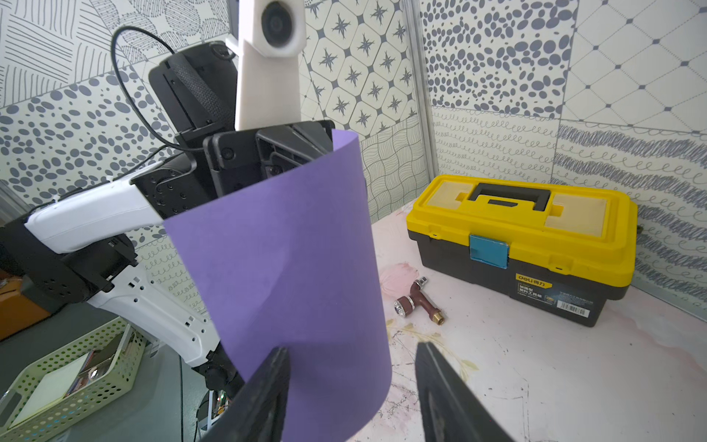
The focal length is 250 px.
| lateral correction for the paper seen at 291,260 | left |
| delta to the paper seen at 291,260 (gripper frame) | left 2.1 cm, up 3.6 cm, forward 0.9 cm |
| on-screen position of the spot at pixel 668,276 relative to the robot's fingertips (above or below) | above |
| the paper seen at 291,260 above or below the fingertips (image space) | above |
